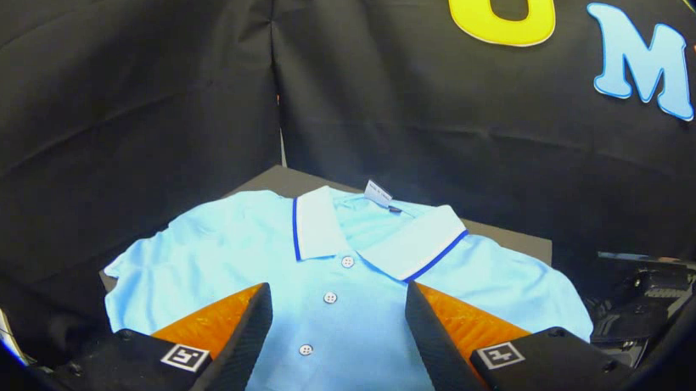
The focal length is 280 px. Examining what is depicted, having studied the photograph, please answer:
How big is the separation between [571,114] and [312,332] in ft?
2.497

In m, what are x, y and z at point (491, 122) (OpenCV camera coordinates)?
(0.380, -0.214, 0.637)

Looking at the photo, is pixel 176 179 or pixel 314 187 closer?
pixel 314 187

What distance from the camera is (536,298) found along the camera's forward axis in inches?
5.72

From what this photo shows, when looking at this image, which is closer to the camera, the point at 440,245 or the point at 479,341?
the point at 479,341

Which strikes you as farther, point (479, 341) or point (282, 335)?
point (282, 335)

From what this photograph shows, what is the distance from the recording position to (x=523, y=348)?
6.5 cm

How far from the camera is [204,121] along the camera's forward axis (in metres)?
0.606

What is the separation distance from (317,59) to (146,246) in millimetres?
658

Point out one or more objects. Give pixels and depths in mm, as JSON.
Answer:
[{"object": "dark tabletop", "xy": [514, 242], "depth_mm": 238}]

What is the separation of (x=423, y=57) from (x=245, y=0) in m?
0.512

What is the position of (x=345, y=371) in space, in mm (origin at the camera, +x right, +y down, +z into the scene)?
(-1, 112, 125)

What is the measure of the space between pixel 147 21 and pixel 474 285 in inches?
31.43

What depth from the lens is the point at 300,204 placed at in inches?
10.56

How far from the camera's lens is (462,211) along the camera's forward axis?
821 millimetres

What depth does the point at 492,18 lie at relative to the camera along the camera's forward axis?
0.480m

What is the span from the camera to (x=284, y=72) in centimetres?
67.8

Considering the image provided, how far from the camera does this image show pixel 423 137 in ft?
2.427
